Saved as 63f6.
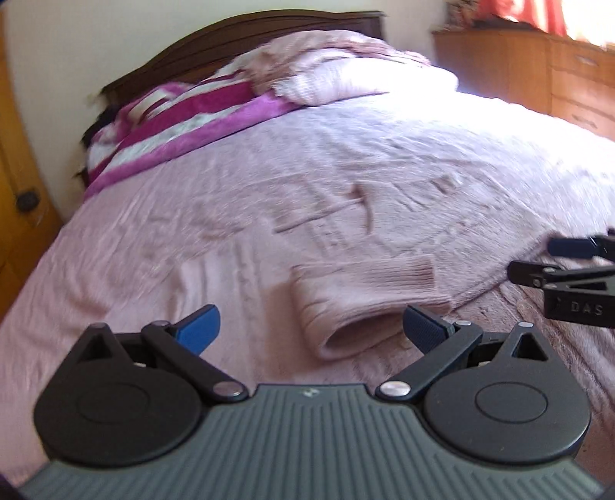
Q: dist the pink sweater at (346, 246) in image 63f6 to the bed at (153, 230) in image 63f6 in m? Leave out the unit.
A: 0.379
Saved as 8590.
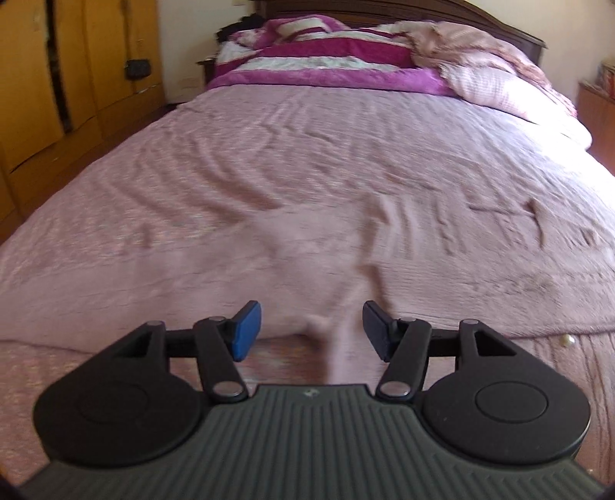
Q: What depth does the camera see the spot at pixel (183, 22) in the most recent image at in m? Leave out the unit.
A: 1.650
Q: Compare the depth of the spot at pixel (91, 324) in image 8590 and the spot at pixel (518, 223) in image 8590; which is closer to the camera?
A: spot at pixel (91, 324) in image 8590
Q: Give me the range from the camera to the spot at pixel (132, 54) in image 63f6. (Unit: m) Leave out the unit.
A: 1.414
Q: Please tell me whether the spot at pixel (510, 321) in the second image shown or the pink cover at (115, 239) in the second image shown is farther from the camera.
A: pink cover at (115, 239) in the second image shown
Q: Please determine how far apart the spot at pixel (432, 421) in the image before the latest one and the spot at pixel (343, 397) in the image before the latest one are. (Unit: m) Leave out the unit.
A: 0.021
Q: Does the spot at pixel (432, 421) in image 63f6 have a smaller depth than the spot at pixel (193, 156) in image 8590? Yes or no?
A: Yes
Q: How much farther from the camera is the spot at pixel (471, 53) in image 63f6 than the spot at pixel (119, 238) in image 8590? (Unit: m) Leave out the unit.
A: 1.221
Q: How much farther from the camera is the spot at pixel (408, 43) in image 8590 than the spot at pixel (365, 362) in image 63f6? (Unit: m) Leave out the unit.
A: 1.052
